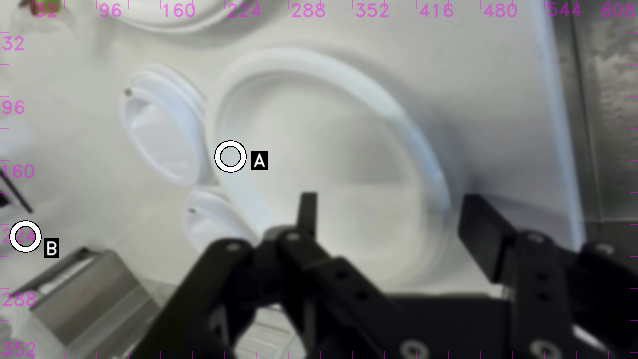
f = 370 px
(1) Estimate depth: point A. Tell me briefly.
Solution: I'd estimate 224 mm.
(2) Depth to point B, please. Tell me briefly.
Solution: Depth: 813 mm.
